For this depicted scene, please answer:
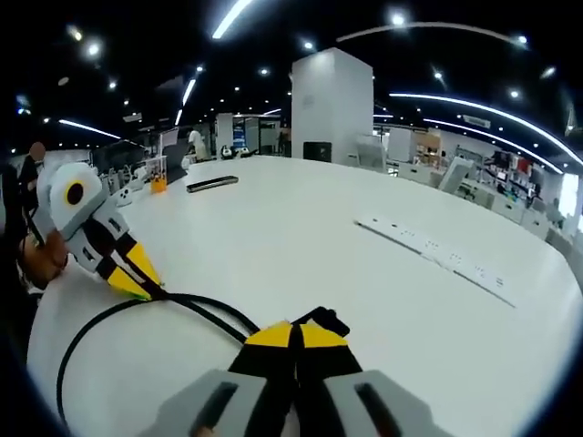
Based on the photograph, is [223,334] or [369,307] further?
[369,307]

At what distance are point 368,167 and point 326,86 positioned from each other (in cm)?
141.3

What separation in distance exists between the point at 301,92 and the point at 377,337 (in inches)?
136.43

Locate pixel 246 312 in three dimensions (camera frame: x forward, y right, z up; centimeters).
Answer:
(14.6, -3.8, -6.6)

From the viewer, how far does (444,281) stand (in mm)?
164

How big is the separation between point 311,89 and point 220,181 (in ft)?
9.36

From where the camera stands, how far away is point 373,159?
6.900ft

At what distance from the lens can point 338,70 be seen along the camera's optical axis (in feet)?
6.61

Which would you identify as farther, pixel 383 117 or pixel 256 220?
pixel 383 117

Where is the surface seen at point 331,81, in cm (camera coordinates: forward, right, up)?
(211.1, 55.4, 220.7)

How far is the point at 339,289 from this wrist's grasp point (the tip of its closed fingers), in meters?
0.05

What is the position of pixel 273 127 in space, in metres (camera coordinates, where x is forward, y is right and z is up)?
(5.060, -0.571, 3.145)

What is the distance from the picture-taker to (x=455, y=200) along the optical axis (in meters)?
0.49

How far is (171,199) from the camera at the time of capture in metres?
0.45

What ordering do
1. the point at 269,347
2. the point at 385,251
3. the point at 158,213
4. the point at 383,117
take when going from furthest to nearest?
the point at 383,117 → the point at 158,213 → the point at 385,251 → the point at 269,347

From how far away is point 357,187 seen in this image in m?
0.54

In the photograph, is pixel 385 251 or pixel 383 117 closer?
pixel 385 251

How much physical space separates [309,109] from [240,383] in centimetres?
324.8

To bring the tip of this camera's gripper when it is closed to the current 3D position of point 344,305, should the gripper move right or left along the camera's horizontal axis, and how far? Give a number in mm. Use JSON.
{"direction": "right", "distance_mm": 33}

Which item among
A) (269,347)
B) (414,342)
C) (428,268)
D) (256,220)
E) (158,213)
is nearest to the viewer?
(269,347)

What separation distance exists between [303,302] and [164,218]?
1.098 ft

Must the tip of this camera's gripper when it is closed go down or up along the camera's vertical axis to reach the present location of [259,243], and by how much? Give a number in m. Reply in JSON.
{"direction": "up", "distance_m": 0.042}

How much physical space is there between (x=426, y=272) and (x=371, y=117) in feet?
11.12

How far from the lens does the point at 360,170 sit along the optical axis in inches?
33.46

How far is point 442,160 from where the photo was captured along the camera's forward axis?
6.141 feet

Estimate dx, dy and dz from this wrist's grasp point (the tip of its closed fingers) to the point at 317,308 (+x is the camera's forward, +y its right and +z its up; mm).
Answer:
(23, 9, -7)

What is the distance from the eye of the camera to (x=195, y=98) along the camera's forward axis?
3930mm
